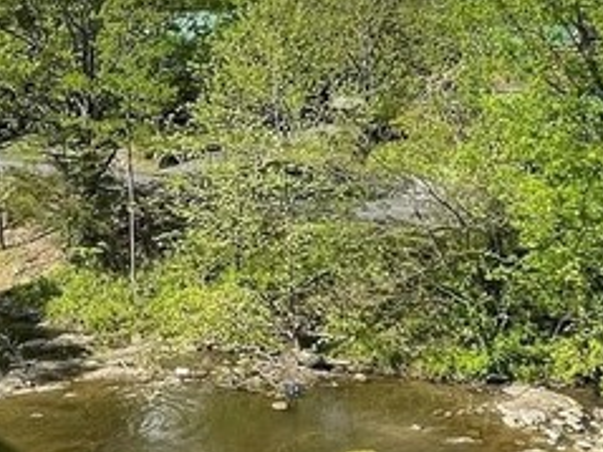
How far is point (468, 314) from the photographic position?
24.4 m

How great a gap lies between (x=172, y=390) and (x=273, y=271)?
11.2 feet

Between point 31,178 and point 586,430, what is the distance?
1735cm

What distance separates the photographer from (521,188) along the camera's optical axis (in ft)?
69.7

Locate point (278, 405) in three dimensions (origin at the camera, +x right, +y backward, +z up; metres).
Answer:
(-0.52, -22.56, -3.40)

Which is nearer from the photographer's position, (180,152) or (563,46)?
(563,46)

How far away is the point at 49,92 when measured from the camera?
2984 cm

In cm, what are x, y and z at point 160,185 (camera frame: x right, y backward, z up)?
(-398, -3192, 112)

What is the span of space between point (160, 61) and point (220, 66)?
352cm

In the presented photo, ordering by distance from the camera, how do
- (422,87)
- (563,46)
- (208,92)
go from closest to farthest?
(563,46) < (208,92) < (422,87)

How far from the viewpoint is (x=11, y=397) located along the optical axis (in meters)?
23.0

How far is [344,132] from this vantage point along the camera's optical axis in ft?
85.5

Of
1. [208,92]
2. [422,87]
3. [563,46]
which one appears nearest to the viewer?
[563,46]

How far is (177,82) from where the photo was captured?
30.8 metres

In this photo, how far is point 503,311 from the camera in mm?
23864

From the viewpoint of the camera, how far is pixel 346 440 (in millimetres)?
20655

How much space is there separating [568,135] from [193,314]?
30.5 feet

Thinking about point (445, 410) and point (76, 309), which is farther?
point (76, 309)

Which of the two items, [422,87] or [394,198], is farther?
[422,87]

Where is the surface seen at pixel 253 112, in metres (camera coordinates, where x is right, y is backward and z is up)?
(-1.10, -25.71, 2.56)

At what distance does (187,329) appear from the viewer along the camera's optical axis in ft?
84.4

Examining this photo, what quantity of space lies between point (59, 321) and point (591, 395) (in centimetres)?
1320

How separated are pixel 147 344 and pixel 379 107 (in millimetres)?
8426
